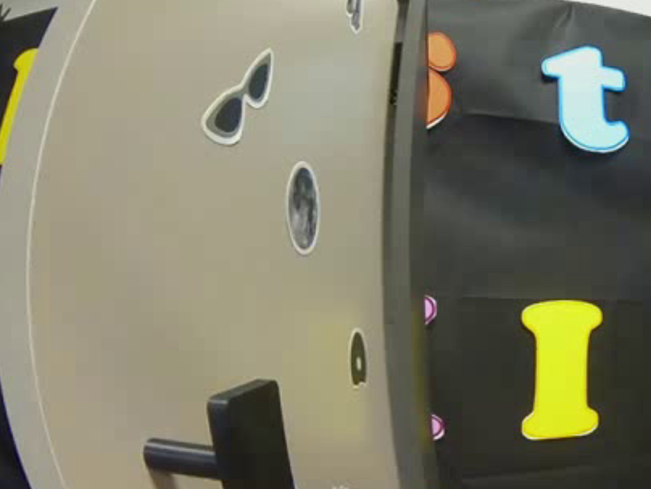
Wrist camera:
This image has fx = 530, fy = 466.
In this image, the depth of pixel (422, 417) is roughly 42 centimetres.
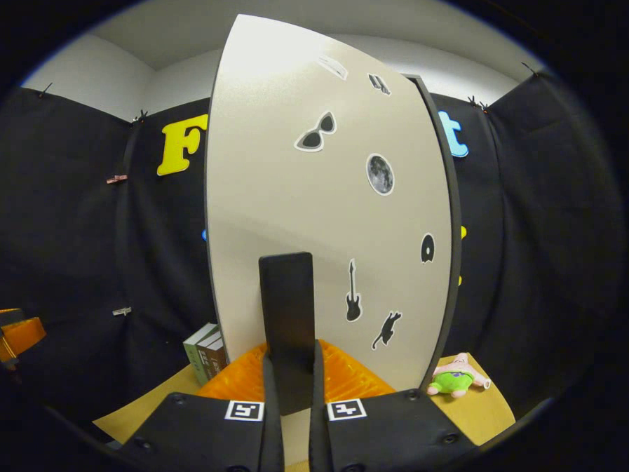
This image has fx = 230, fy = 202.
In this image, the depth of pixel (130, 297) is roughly 76 centimetres.
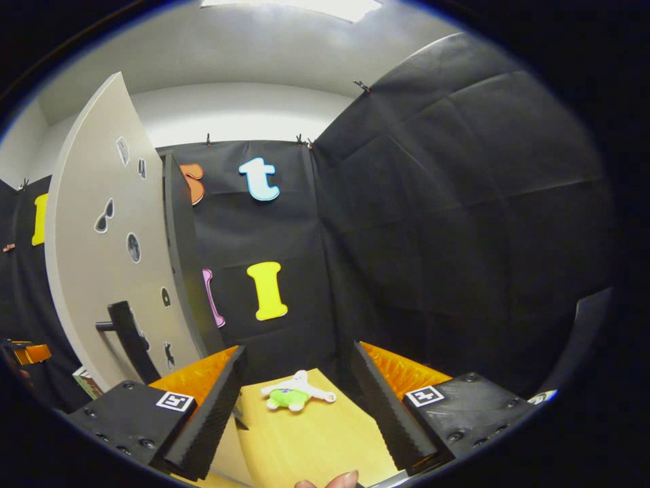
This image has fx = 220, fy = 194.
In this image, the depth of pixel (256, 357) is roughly 89 centimetres.
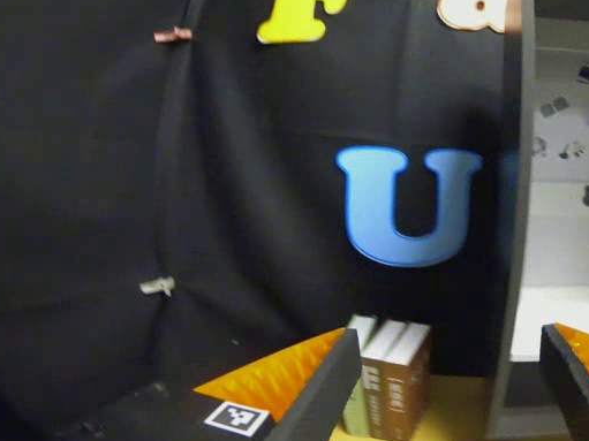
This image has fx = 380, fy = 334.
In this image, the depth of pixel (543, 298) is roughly 55 centimetres.
